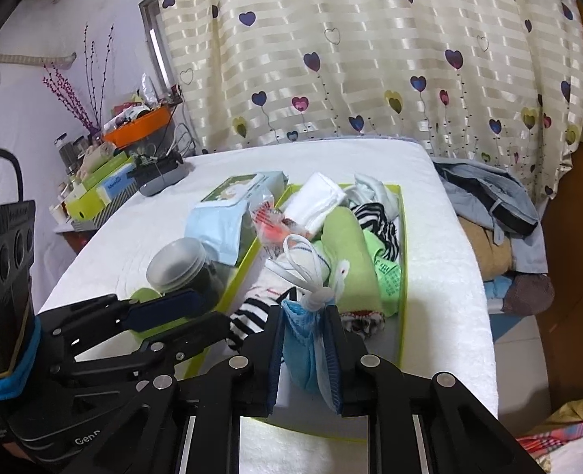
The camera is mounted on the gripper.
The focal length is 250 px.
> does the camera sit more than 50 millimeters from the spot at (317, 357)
yes
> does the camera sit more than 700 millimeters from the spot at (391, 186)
no
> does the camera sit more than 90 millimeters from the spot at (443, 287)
yes
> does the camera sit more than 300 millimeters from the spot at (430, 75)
yes
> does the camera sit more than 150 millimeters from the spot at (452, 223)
yes
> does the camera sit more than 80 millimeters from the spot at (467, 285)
yes
